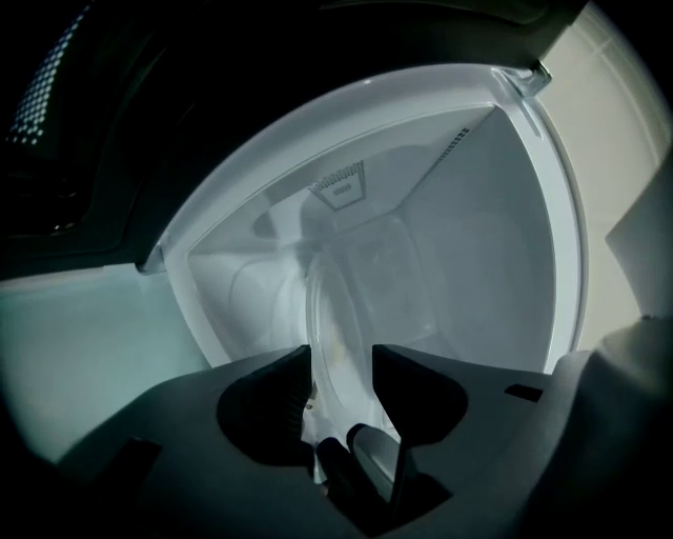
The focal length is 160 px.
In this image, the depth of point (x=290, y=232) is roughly 17.6 cm.
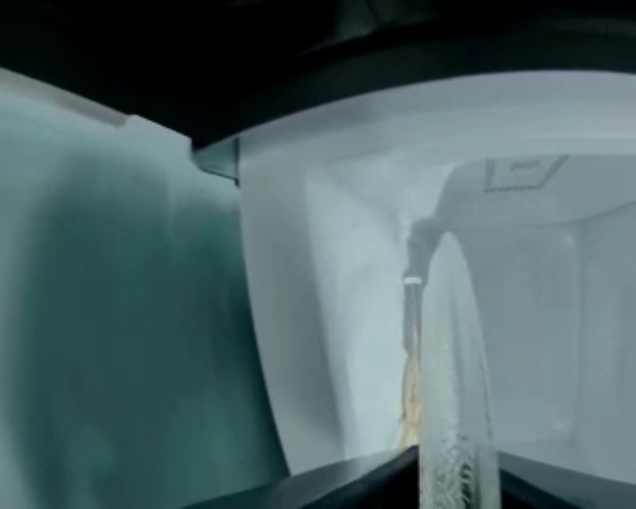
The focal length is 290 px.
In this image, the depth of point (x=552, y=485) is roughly 4.3 cm.
